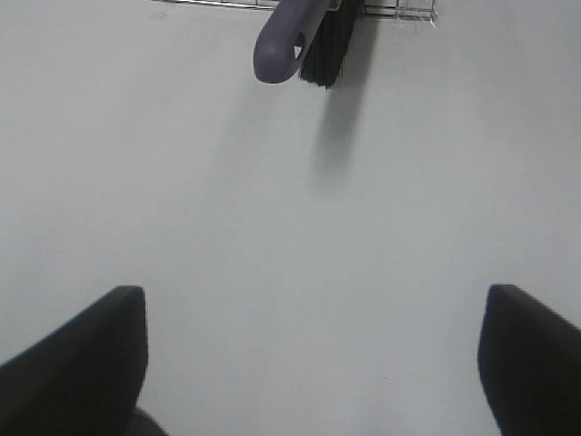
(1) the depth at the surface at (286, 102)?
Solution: approximately 48.0cm
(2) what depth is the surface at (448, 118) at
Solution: approximately 46.6cm
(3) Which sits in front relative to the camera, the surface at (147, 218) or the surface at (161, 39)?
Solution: the surface at (147, 218)
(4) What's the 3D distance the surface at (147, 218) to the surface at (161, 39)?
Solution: approximately 21.4cm
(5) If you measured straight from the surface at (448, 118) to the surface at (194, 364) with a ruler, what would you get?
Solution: approximately 28.7cm
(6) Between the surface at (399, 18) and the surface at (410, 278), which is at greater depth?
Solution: the surface at (399, 18)
